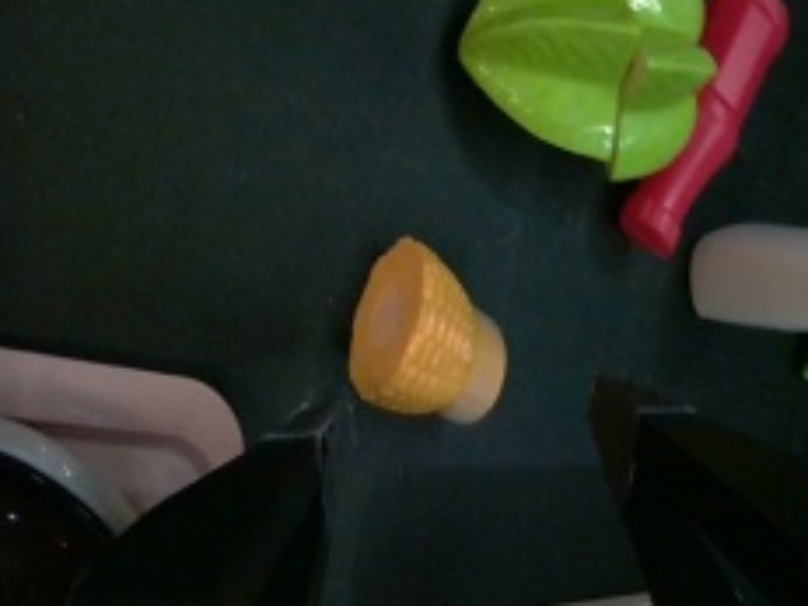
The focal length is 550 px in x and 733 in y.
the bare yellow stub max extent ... 1.8in
